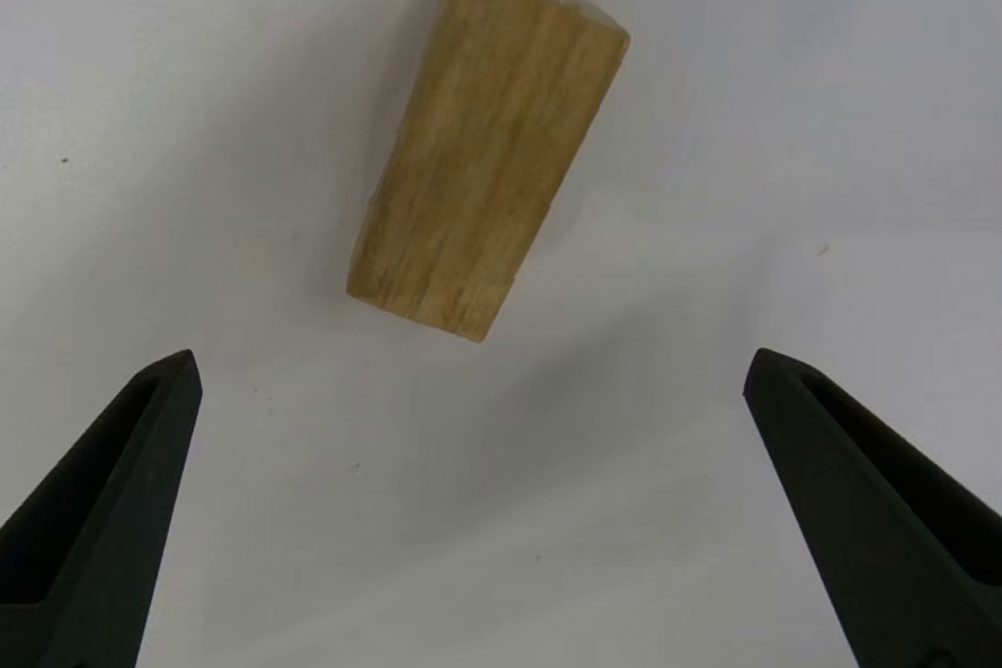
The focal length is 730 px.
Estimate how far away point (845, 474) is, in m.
0.098
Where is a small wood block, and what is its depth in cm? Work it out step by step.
Location: (526, 47)
Opposite edges: (403, 120), (557, 189)
Size in the image = √((557 − 403)² + (189 − 120)²) = 169 px
Real size ≈ 2.9 cm
Depth = focal length × real size / size in the image = 730 × 2.9 / 169 = 12.5 cm
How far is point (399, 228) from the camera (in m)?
0.133
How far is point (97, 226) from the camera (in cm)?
17.0
